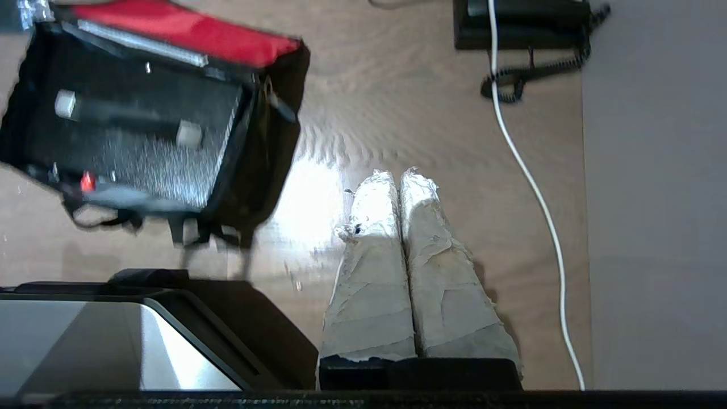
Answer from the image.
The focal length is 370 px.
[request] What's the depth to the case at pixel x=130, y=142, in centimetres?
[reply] 46.5 centimeters
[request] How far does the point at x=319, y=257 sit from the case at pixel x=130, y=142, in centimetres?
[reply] 31.1 centimeters
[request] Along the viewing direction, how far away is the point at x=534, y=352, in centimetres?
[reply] 58.6 centimeters
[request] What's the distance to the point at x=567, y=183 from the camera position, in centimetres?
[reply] 60.2 centimeters
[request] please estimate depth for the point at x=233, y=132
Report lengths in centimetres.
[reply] 45.9 centimeters
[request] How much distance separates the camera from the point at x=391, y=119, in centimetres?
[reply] 61.5 centimeters
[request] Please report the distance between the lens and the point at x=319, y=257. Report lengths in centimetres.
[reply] 60.1 centimeters
